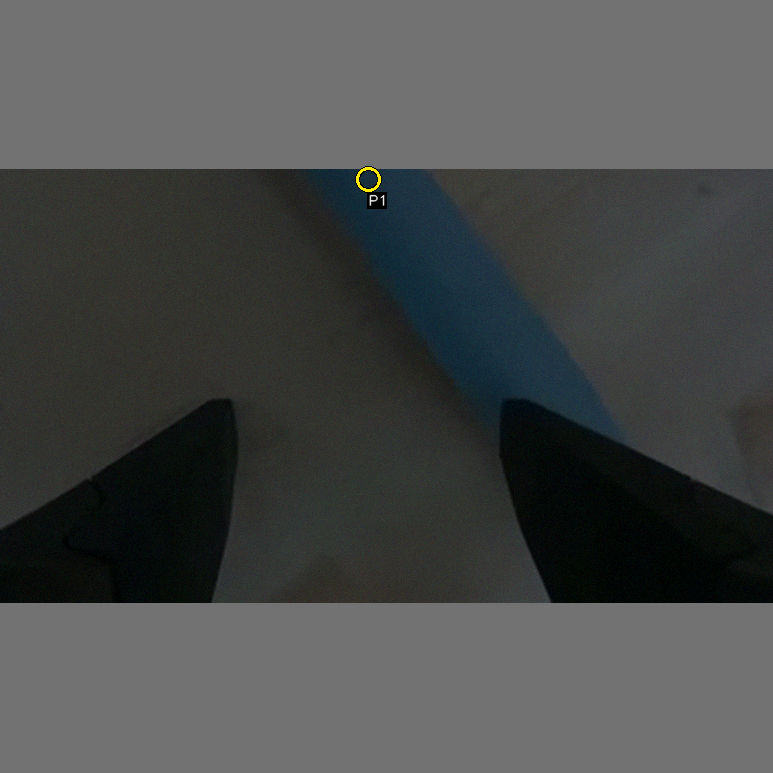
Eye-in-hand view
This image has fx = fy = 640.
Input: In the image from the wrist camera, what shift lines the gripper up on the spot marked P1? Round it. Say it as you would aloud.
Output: Zero centimetres left, four centimetres up.
